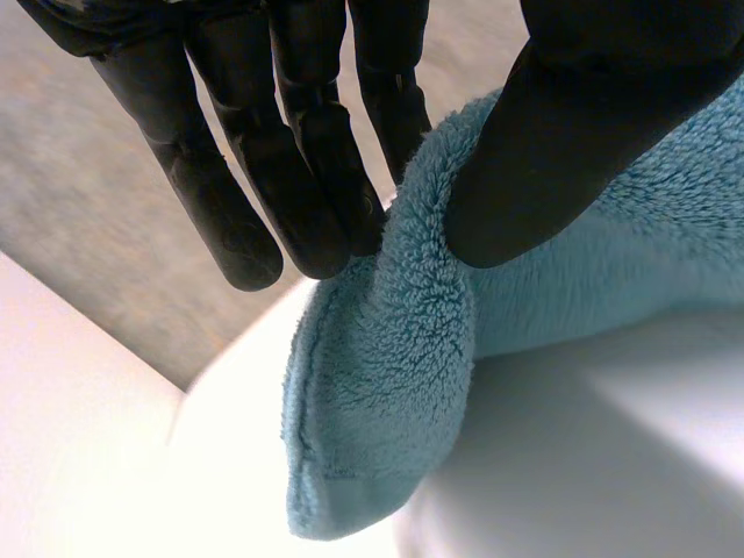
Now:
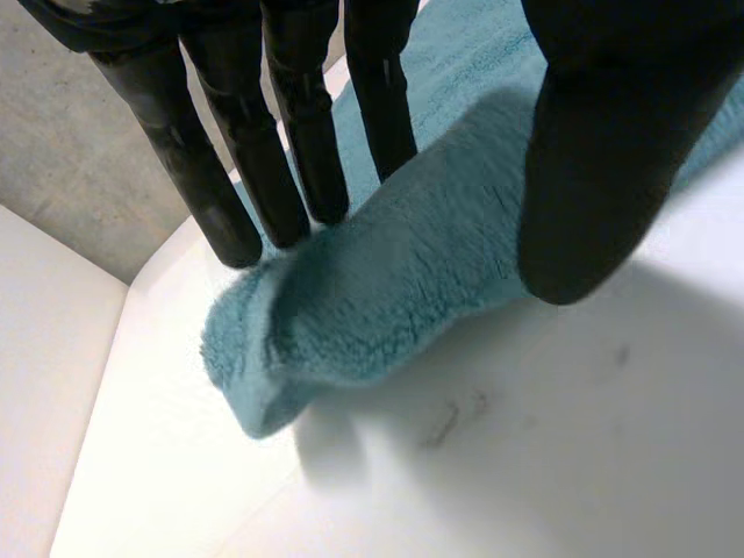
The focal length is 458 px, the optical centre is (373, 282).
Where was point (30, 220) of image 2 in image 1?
[108, 329]
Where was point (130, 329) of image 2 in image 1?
[185, 447]
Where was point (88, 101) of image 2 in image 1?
[171, 228]
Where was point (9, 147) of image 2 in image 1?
[101, 266]
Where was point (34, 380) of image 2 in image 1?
[95, 505]
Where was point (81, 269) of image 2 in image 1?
[146, 377]
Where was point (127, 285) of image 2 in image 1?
[183, 391]
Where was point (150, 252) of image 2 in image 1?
[208, 361]
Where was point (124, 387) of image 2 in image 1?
[176, 519]
